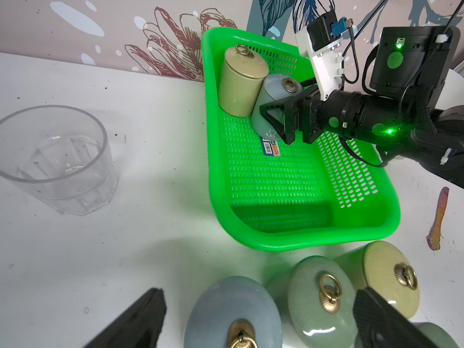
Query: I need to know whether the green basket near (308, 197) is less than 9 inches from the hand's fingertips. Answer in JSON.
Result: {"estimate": false}
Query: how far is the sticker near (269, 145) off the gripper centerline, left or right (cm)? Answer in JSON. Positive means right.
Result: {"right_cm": 1.7}
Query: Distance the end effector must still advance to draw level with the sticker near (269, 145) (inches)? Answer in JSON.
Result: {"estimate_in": 12.4}
